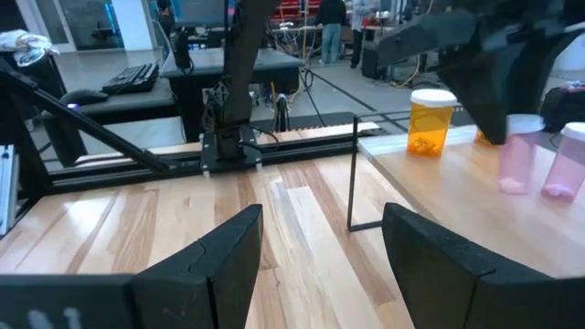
need to line up on the pink bottle at (525, 123), how much each way
Measure in cm. A rough figure will do. Return JSON. Use signs: + is right and up.
Answer: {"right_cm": 15, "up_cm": 1}
In the direction the gripper is pointing, how far off is the pink bottle at (525, 123) (cm)? A rough figure will do. Return JSON.
Answer: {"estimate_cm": 11}
